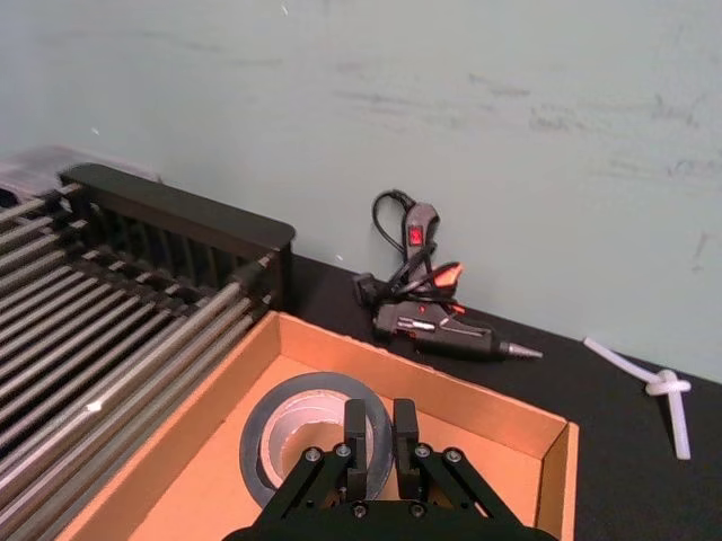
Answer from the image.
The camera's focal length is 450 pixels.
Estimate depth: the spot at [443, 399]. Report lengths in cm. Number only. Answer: 27.9
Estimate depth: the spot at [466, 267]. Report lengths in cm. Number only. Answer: 36.1
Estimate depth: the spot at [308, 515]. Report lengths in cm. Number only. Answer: 11.9
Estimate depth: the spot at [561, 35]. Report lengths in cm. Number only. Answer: 24.9
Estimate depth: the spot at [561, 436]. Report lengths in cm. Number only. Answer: 24.9
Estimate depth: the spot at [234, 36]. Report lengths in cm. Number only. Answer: 34.1
